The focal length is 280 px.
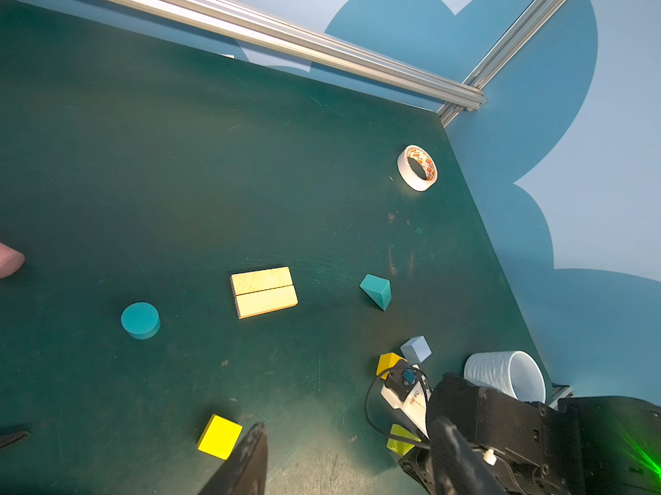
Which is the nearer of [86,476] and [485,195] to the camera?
[86,476]

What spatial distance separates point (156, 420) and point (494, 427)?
307mm

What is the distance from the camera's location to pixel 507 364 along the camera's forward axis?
1.320ft

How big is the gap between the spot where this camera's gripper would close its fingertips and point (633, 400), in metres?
0.199

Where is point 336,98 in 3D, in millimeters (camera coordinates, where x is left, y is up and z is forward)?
(-16, 282, 601)

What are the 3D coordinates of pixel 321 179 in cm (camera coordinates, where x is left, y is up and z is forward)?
(1.3, 10.7, 49.7)

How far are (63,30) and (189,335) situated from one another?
0.400m

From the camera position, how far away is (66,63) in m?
0.390

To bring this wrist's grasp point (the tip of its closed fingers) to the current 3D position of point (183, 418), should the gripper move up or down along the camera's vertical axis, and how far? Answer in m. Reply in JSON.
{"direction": "down", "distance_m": 0.107}

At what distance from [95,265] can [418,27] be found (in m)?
0.680

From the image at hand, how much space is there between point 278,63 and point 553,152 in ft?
1.999

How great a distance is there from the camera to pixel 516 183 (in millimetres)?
678

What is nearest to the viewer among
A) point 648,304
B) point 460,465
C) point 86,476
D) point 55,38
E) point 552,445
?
point 460,465

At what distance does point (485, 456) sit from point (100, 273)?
38.7 cm

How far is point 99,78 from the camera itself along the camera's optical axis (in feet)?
1.310

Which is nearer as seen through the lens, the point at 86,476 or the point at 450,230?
the point at 86,476

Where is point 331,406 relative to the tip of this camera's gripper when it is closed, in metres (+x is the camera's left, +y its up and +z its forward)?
(0.003, -0.136, 0.261)

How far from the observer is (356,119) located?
1.987ft

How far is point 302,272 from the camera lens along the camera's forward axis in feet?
1.342

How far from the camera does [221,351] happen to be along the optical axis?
1.065 feet

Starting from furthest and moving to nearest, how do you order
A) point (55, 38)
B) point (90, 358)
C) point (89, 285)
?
point (55, 38), point (89, 285), point (90, 358)

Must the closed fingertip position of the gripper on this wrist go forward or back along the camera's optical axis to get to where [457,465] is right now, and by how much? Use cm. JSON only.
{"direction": "back", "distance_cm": 2.3}

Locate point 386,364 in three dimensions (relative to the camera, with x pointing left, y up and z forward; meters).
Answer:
(-0.082, -0.160, 0.387)

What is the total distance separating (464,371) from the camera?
46.3 centimetres

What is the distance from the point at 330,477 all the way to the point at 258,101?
0.536 meters

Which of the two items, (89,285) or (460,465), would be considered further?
(89,285)

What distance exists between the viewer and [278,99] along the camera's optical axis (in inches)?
20.77
